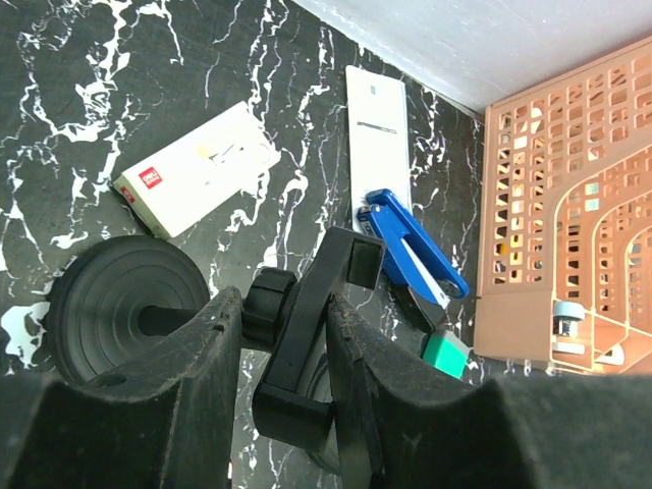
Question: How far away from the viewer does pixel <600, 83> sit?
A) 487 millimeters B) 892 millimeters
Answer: A

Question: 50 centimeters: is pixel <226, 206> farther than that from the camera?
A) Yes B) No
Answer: B

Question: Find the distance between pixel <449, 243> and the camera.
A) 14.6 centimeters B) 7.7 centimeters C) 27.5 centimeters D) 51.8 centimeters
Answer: D

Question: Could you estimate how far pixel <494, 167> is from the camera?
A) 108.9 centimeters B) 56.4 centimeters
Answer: B

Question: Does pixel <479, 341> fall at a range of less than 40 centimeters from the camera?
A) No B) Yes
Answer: A

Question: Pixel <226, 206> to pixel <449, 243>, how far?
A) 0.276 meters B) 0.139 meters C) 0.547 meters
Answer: A

